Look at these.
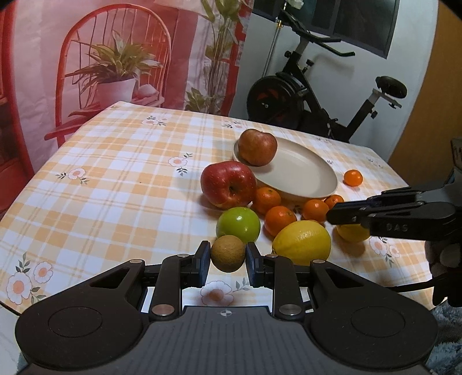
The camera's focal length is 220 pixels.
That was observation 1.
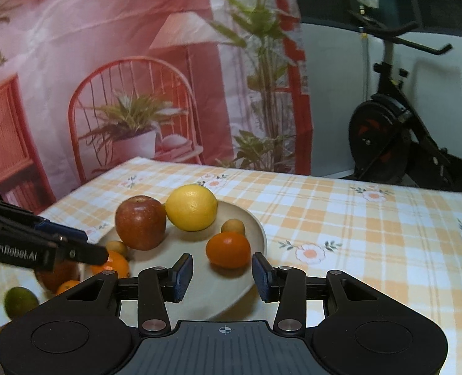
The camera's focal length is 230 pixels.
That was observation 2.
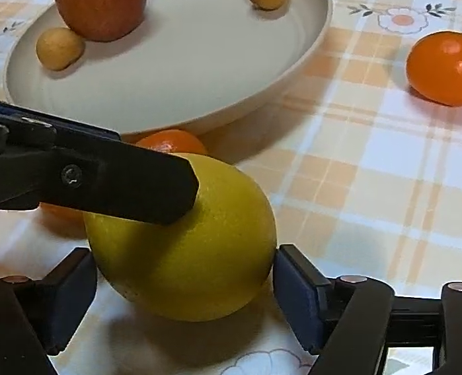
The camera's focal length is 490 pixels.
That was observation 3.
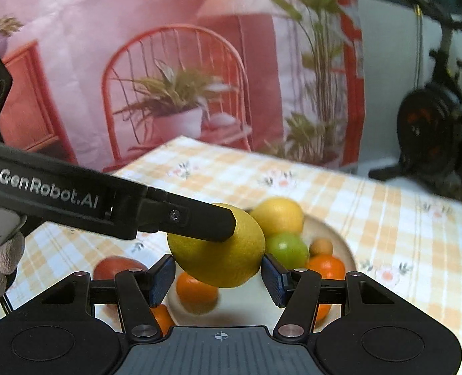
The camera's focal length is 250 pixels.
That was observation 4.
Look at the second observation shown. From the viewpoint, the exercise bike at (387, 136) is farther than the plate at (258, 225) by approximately 71.1 centimeters.
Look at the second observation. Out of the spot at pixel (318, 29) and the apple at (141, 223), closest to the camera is the apple at (141, 223).
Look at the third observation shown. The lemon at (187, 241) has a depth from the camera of 13.0 centimeters.
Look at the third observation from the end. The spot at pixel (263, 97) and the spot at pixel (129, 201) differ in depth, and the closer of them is the spot at pixel (129, 201).
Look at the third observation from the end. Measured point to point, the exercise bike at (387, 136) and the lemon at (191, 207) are 112.1 centimeters apart.
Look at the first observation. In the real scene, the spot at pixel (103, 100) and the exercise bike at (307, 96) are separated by 121.4 centimeters, point to point.
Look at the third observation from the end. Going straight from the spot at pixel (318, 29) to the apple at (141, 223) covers 145.4 centimeters.
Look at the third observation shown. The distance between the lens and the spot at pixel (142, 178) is 12.2 centimeters.
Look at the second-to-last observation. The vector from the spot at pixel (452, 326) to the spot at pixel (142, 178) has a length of 8.0 centimeters.
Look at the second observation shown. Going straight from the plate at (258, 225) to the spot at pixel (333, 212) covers 11.8 centimeters.
